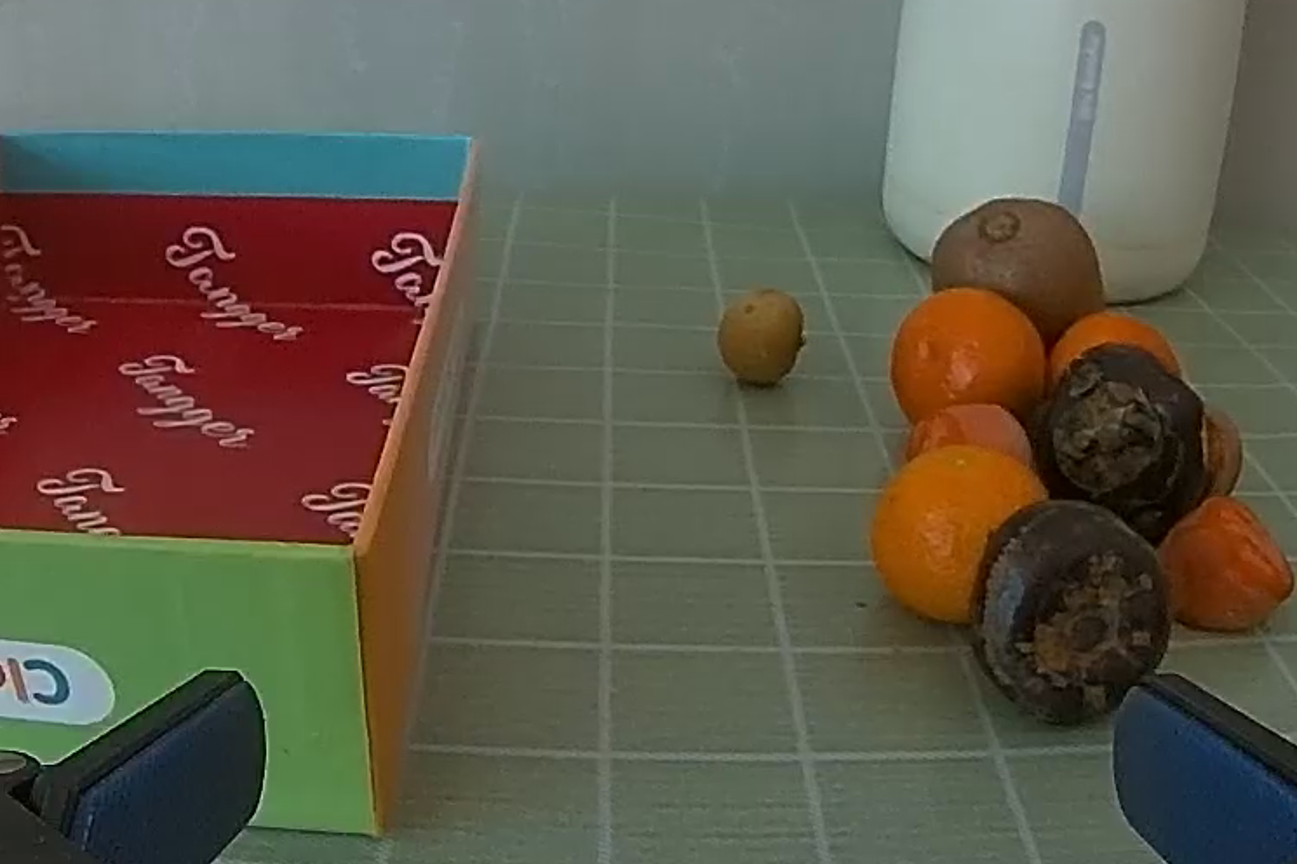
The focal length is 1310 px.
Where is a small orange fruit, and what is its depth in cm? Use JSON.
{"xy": [940, 507], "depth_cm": 25.8}
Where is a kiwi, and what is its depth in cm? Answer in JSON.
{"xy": [1019, 248], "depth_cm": 35.2}
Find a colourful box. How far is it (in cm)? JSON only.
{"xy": [89, 420], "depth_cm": 32.1}
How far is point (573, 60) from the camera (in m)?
0.538
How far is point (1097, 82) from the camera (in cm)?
41.2
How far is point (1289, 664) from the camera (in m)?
0.261
